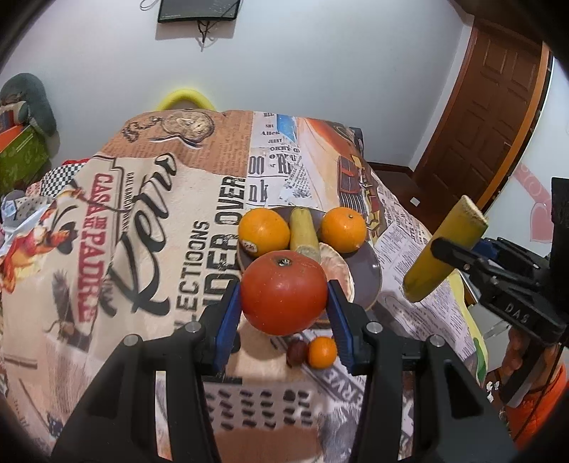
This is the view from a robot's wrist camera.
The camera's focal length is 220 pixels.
Query: Would the gripper, opening to 8 centimetres, be too small for the red tomato near <283, 285>?
Result: No
Query: Which direction, right or left, gets the red tomato near <283, 285> over to the newspaper-print cloth near <133, 248>?
Result: Left
Query: Seen in the photo, is the newspaper-print cloth near <133, 248> positioned left or right of the dark round plate near <362, 263>?
Result: Left
Query: Depth check: is the red tomato near <283, 285> closer to or farther from the camera than the newspaper-print cloth near <133, 248> is? Answer closer or farther.
Result: Closer
Query: Destination is the dark round plate near <362, 263>. Moving the red tomato near <283, 285> there: closer to the camera or farther from the camera?
Result: Farther
